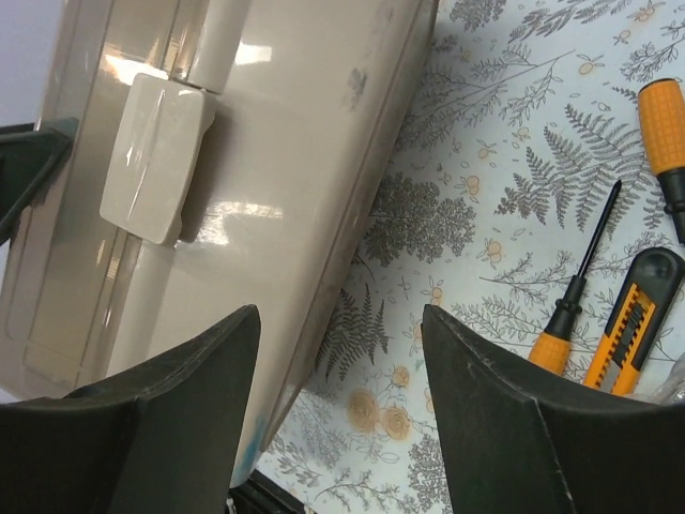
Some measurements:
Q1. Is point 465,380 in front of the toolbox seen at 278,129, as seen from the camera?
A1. Yes.

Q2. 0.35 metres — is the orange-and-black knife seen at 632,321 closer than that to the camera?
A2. Yes.

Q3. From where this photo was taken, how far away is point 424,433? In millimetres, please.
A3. 341 millimetres.

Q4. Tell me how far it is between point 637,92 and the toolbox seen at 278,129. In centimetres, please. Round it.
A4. 23 centimetres.

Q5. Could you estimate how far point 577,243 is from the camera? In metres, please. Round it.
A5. 0.28 metres.

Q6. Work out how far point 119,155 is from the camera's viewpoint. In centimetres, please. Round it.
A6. 24 centimetres.

